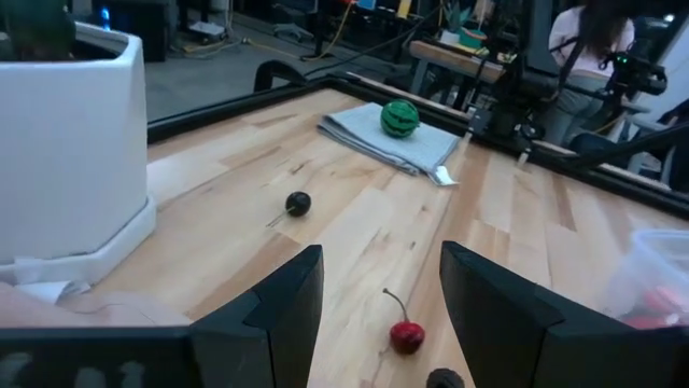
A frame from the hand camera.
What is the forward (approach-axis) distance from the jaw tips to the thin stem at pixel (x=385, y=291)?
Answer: 5.6 inches.
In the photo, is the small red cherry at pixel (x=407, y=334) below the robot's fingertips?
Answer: Yes.
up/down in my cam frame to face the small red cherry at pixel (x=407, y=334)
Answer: Down.
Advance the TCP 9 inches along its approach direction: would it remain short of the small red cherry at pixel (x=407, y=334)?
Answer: No.
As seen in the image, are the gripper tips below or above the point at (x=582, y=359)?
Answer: Above.
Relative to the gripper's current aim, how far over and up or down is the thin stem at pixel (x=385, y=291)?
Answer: 0.8 inches to the right and 4.4 inches down.
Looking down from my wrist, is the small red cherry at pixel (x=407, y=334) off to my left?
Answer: No.
